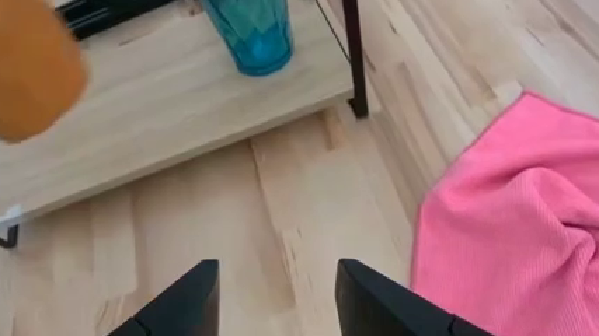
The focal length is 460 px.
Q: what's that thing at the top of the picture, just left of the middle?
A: a see-through blue cup or vase
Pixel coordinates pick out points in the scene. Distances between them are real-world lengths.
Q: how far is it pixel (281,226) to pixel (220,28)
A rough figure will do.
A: 19 cm
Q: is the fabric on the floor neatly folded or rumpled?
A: it's rumpled, with loose creases and folds.
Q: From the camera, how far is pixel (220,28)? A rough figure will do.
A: 42 cm
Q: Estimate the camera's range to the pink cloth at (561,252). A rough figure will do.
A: 32 cm
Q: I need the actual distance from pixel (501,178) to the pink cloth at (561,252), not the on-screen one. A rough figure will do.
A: 8 cm
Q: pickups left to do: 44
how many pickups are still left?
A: there are 44 pickups left.
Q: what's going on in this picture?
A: a dark two-fingered gripper is over a pale wood floor, with a low wooden shelf holding a blue container and a pink cloth lying on the right.
